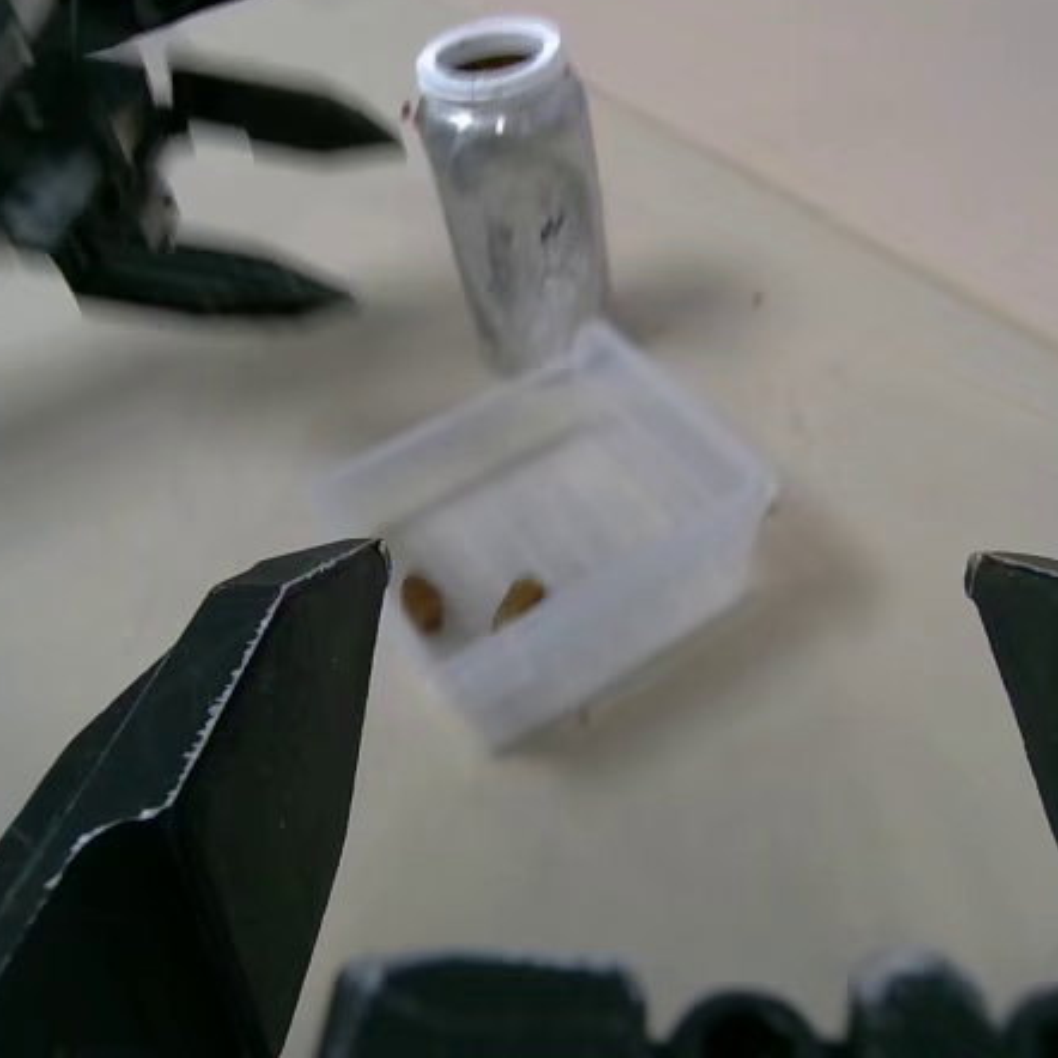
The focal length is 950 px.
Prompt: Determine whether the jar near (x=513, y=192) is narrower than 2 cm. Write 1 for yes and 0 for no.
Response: 0

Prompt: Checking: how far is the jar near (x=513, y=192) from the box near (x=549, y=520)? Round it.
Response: 10 cm or so.

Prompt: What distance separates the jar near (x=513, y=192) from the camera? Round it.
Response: Close to 30 cm.

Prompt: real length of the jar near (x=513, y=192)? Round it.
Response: 11 cm or so.

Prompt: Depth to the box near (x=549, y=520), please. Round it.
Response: I'd say 29 cm.

